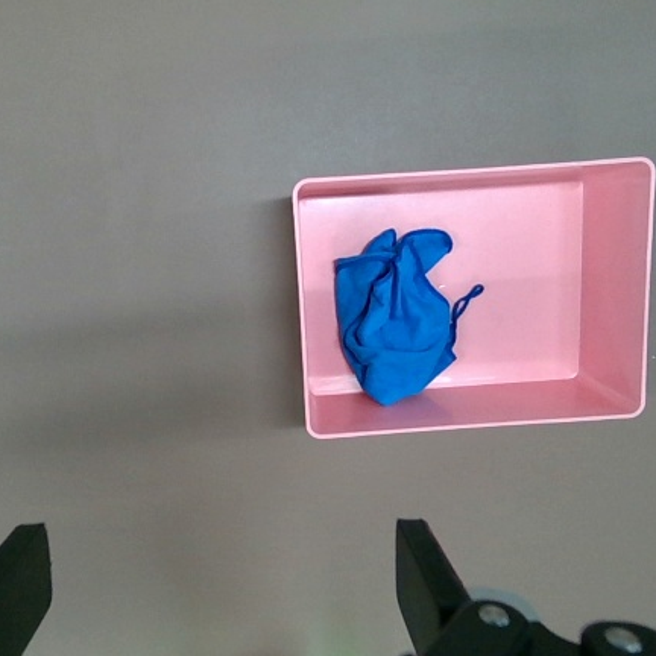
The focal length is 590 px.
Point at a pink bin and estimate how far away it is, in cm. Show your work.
Location: (615, 278)
Opposite edges: (300, 310), (648, 287)
Span in the image = √((648 - 300)² + (310 - 287)²) = 349 px
Actual span ≈ 32.8 cm
Depth = focal length · actual span / span in the image = 590 · 32.8 / 349 = 55.4 cm
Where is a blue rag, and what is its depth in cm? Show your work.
Location: (397, 331)
Opposite edges: (365, 246), (443, 371)
Span in the image = √((443 - 365)² + (371 - 246)²) = 147 px
Actual span ≈ 15.4 cm
Depth = focal length · actual span / span in the image = 590 · 15.4 / 147 = 61.8 cm
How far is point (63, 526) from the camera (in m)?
0.68
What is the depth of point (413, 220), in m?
0.61
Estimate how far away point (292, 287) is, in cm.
62.5
